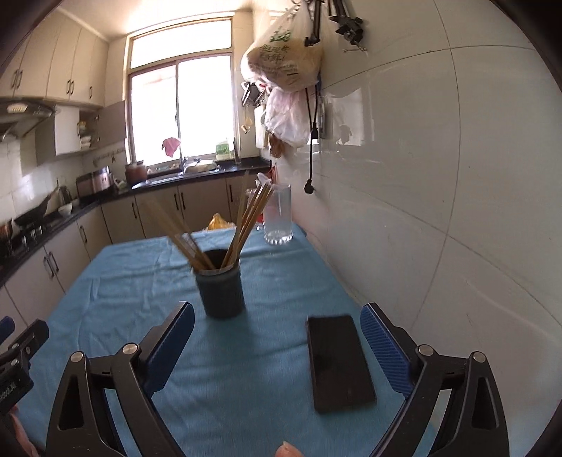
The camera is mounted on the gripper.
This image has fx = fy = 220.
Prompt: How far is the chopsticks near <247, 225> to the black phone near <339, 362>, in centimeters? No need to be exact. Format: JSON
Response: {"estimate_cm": 24}

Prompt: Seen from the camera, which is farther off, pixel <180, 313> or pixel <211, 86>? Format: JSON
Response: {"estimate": "pixel <211, 86>"}

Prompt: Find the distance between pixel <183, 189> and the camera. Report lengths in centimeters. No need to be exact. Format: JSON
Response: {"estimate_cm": 145}

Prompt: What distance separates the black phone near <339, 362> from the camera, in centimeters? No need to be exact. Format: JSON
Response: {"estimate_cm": 25}

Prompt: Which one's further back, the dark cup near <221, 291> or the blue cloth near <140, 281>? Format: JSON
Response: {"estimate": "blue cloth"}

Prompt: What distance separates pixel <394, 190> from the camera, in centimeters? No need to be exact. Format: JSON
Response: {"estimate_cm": 37}

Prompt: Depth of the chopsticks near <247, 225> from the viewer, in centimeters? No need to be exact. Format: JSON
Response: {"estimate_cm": 32}

